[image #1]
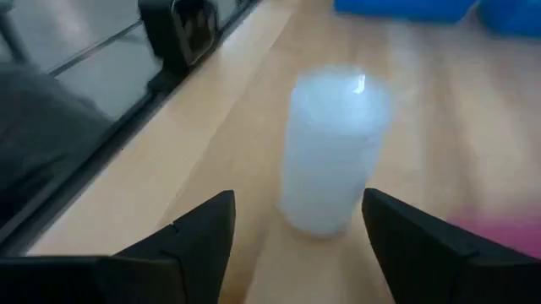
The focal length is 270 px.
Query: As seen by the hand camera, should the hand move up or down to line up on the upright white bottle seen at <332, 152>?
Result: up
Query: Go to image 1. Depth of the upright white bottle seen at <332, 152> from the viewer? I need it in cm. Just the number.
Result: 7.9
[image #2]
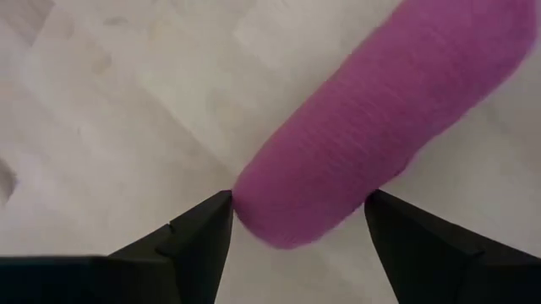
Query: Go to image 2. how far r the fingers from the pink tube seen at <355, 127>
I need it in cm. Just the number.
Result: 3.8
